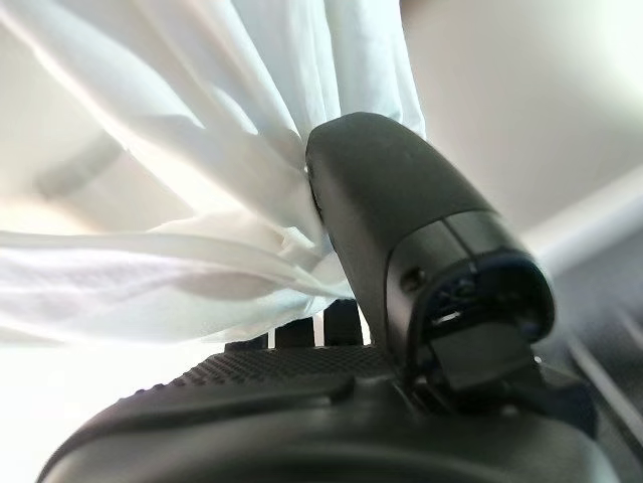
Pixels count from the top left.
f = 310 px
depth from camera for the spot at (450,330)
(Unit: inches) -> 2.0 in
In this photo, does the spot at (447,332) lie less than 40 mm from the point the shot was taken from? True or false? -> false
